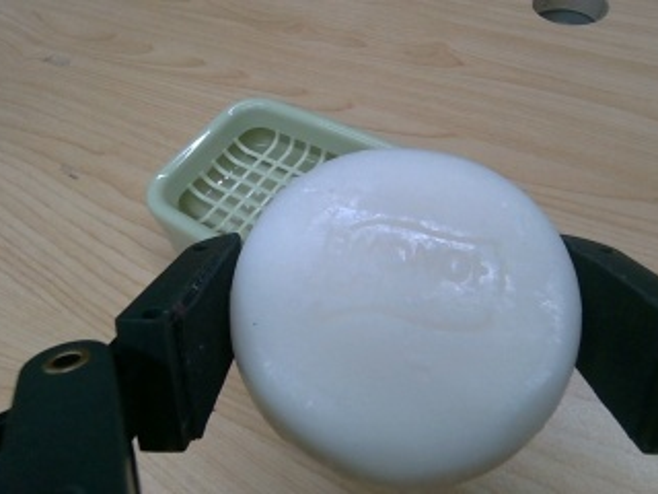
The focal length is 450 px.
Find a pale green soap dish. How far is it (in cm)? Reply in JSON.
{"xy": [268, 140], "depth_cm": 23.9}
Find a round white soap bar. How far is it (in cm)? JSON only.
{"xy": [406, 309], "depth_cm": 7.4}
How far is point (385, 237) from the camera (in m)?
0.077
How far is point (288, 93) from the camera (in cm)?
28.3
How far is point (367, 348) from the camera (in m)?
0.072
